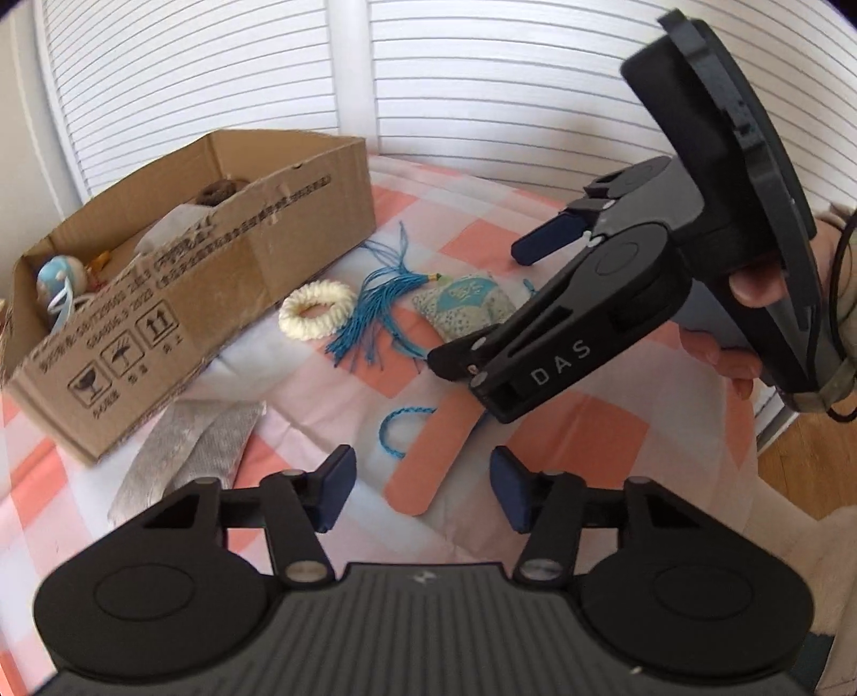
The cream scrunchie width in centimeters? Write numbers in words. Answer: Five centimetres.
